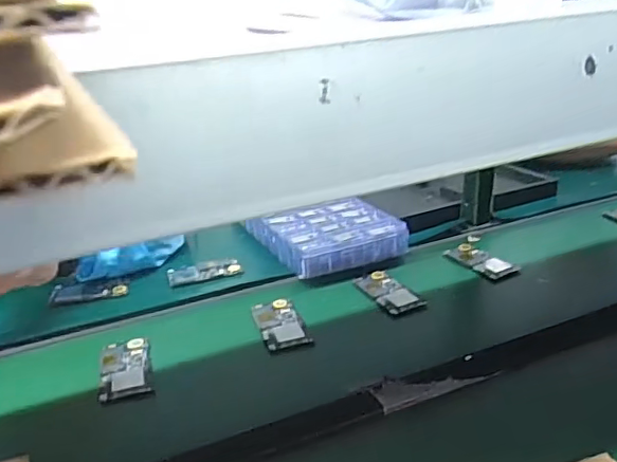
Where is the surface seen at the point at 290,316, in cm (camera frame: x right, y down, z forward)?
(-2.7, 12.9, 88.3)

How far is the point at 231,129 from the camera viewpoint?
0.168 meters

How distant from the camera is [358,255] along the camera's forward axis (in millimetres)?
996

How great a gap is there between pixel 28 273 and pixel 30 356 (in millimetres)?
122

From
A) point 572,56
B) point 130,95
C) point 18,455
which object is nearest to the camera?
point 130,95

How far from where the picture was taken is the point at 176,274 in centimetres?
101.5

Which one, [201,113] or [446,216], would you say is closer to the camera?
[201,113]

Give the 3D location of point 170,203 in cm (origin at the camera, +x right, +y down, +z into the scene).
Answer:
(-3.9, -0.8, 16.5)

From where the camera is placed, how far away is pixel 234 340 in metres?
0.833

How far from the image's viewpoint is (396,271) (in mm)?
1094

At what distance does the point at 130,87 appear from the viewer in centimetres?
15.2

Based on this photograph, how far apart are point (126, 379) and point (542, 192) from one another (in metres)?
1.005

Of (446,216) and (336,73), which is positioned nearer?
(336,73)

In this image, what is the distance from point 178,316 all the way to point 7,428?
0.280 m

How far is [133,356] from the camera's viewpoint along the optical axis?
31.60 inches

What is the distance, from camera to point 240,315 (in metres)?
0.893

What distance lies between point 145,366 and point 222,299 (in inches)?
7.46

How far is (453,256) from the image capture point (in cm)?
106.1

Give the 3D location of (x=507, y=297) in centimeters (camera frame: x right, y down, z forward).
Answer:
(34.9, 11.7, 103.9)

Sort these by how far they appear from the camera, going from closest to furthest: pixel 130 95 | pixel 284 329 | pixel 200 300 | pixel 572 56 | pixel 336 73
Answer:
1. pixel 130 95
2. pixel 336 73
3. pixel 572 56
4. pixel 284 329
5. pixel 200 300

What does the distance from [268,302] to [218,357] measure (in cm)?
15.2

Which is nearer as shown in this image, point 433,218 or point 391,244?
point 391,244

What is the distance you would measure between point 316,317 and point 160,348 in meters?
0.234
